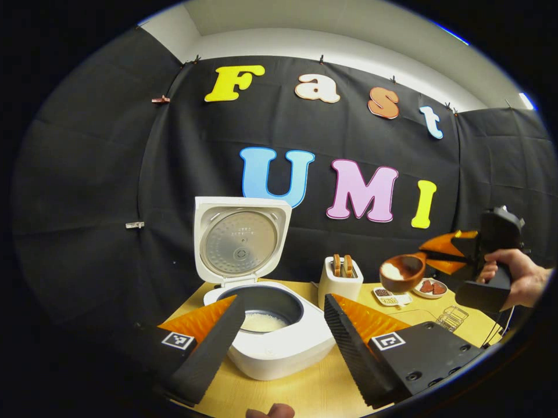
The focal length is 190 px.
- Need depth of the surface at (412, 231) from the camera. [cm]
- Approximately 80.6 cm.
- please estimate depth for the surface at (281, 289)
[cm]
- Approximately 44.8 cm.
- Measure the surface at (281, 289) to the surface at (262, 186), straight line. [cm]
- Approximately 50.5 cm.
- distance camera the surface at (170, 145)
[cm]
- Approximately 76.5 cm.
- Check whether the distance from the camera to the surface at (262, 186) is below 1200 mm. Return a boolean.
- True
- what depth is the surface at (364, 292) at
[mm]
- Approximately 665 mm.
